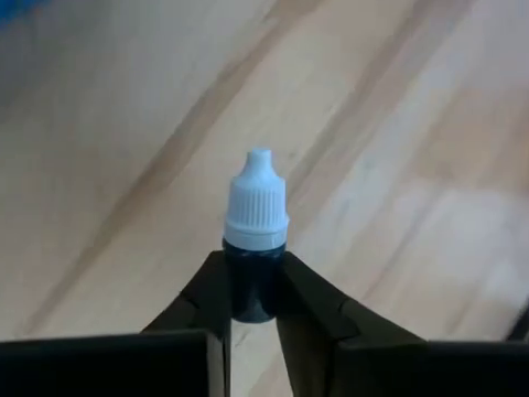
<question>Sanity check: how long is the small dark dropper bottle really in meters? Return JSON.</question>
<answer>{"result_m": 0.046}</answer>
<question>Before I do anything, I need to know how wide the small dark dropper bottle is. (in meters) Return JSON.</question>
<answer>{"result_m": 0.016}</answer>
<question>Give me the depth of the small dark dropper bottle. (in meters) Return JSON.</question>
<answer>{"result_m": 0.091}</answer>
